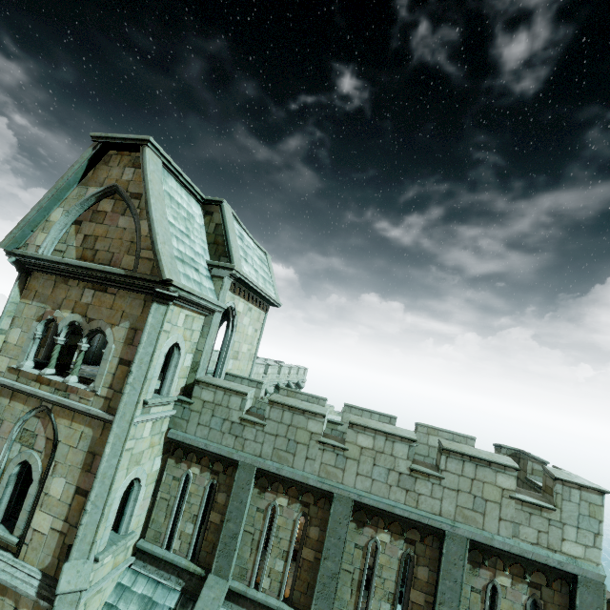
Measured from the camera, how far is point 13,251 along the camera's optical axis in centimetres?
1040

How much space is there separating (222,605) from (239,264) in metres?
11.4

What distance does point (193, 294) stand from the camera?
10062 mm

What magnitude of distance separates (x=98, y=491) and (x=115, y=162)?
10317 millimetres

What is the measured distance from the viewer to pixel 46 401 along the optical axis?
9383mm

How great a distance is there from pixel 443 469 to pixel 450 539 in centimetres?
178

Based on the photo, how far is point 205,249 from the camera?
12.6 m

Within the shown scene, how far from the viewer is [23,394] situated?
9.61 metres

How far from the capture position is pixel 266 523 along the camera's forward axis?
9.68 m

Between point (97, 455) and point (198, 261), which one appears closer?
point (97, 455)

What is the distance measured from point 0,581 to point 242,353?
10.4 m

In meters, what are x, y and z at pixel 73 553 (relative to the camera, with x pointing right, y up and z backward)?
(-6.07, -6.53, -8.02)

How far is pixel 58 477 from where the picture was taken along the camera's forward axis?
8.76 m

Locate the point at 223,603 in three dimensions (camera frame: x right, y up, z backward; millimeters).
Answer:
(-2511, -9208, -9398)

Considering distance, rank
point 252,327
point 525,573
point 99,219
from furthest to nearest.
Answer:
point 252,327 → point 99,219 → point 525,573

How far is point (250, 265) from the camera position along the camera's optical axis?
569 inches

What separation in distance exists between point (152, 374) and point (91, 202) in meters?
6.32

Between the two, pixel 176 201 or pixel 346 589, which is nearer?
pixel 346 589

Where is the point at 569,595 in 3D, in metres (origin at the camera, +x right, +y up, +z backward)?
(6.88, -7.55, -7.94)

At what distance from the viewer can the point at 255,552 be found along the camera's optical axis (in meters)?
9.60

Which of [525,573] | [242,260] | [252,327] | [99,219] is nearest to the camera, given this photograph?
[525,573]

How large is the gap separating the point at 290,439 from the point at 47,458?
723 centimetres

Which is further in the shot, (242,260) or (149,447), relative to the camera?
(242,260)
